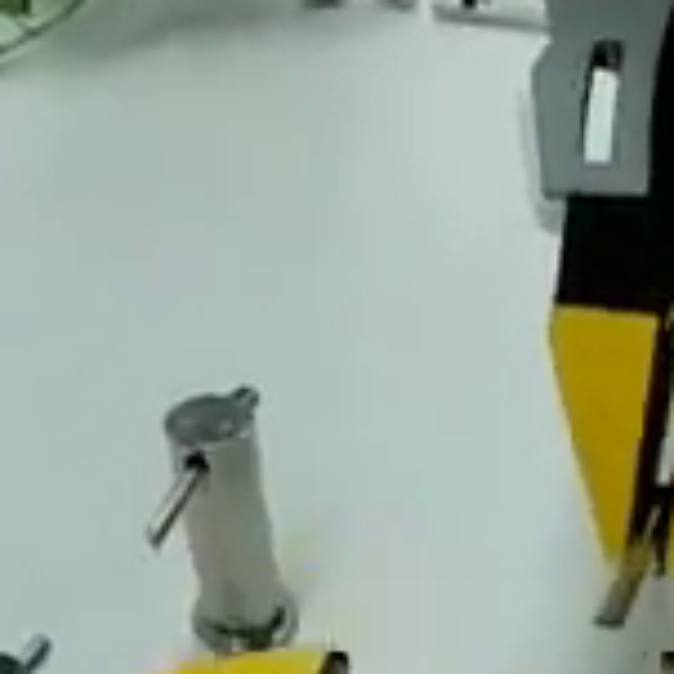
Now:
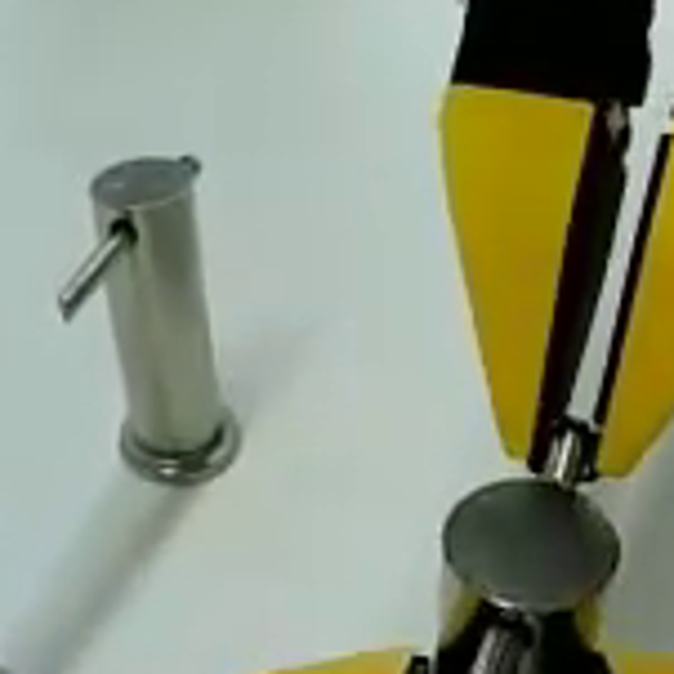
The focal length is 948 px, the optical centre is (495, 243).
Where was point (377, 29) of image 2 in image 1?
[408, 177]
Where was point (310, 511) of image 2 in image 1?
out of view
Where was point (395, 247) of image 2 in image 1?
[426, 431]
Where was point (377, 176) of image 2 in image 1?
[408, 358]
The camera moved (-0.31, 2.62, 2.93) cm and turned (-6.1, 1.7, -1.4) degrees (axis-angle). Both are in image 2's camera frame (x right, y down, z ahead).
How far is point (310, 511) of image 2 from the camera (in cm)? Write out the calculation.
Same point in image 1: out of view, so can't triangulate
Depth: about 18.4 cm
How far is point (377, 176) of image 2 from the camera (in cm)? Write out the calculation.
Same point in image 1: (408, 358)
Lens distortion: small
Without the rotation = (408, 358) rotated by (6.1, -1.7, 1.4) degrees = (379, 254)
Shift in y = 254 - 176 = 78 px
Pixels from centre = 254 - 243 = 11 px
Depth = (focal length * move down - pixels from centre * move ahead) / shift = (948 * 2.62 - 11 * 2.93) / 78 = (2483.76 - 32.23) / 78 = 2451.53 / 78 = 31.4 cm
